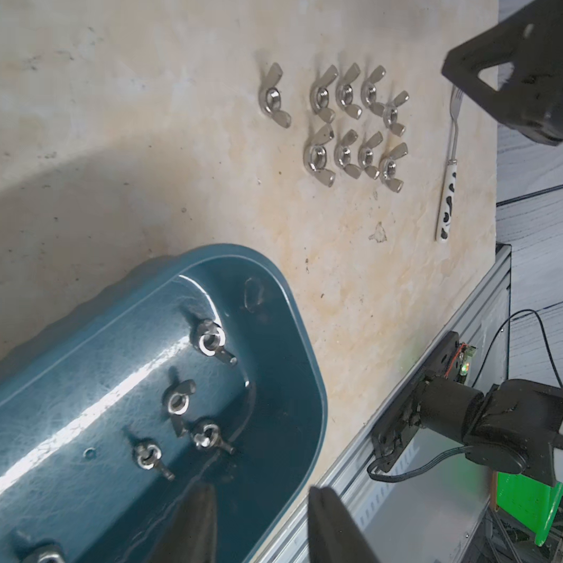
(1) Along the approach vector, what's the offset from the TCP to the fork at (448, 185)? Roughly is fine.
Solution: 35 centimeters from the fingertips.
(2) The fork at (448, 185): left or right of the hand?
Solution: Right, I think.
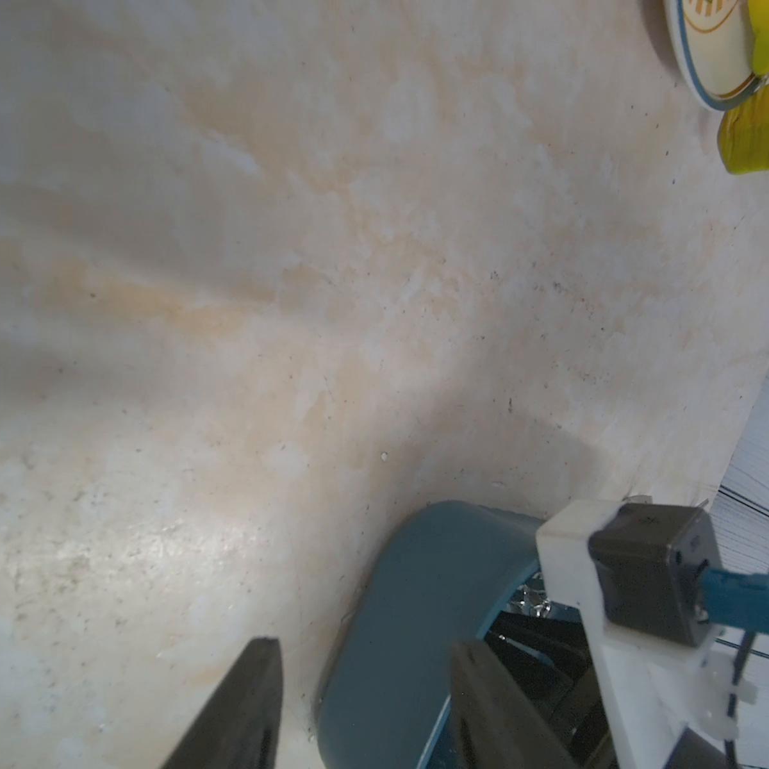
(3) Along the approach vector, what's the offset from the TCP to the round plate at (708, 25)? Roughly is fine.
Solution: 23 centimeters from the fingertips.
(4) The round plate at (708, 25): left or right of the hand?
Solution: Right, I think.
